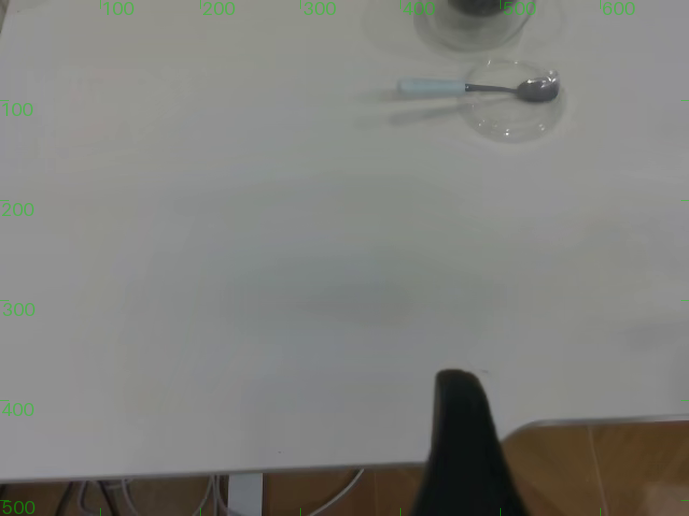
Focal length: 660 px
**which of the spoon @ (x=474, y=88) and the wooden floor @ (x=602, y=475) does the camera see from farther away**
wooden floor

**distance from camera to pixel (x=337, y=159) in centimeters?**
55.6

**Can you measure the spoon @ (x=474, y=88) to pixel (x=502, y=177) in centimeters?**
9.2

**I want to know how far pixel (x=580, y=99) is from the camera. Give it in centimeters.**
57.5

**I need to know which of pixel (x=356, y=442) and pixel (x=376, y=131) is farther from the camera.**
pixel (x=376, y=131)

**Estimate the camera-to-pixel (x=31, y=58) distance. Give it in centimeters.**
60.7

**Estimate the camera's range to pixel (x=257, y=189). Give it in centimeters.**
54.5

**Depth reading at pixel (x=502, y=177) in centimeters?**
54.5

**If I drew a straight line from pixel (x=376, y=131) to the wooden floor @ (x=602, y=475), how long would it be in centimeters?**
86.0

